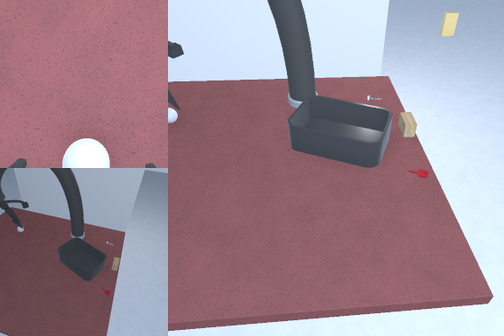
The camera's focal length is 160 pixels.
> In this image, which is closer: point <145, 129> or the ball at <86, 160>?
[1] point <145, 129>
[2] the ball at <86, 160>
2
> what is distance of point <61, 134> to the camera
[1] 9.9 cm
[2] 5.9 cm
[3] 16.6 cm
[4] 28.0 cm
3
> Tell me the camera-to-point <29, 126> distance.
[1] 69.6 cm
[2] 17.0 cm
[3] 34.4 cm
2
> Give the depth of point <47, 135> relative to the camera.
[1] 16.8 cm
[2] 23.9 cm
1
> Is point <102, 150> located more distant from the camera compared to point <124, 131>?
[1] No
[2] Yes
1
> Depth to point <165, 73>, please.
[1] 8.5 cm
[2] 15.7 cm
2
